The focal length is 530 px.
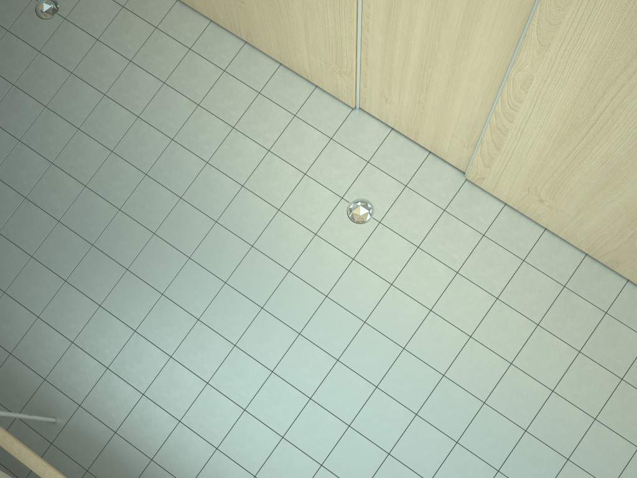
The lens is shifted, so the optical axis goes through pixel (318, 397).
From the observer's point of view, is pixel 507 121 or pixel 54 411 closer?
pixel 507 121

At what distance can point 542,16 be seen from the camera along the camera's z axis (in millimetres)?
2305

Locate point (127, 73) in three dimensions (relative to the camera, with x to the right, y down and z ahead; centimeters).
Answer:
(-143, -242, 395)

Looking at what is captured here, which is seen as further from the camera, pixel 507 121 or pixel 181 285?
pixel 181 285

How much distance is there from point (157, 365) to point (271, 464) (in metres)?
1.06

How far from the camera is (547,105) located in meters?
2.71

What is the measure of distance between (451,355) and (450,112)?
4.93 feet

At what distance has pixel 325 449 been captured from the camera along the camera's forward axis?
355 cm

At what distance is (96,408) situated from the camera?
3679 millimetres

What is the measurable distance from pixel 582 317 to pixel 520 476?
1154mm

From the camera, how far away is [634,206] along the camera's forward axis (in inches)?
116

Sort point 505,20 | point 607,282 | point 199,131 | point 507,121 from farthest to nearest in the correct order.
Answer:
1. point 199,131
2. point 607,282
3. point 507,121
4. point 505,20

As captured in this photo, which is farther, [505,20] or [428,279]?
[428,279]

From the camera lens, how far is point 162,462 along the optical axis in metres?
3.61

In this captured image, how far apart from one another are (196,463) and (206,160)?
2182 millimetres

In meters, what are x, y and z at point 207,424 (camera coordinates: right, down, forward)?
(-0.76, 0.18, 3.62)

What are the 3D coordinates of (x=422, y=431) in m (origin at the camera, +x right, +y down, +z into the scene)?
(0.69, 0.23, 3.53)

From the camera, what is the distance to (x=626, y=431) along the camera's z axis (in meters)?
3.45

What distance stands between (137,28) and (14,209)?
5.41ft

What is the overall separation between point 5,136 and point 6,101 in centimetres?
28

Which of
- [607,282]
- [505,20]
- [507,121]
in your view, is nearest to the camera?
[505,20]

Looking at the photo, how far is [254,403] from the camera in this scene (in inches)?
142

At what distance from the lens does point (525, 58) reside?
2.55 m
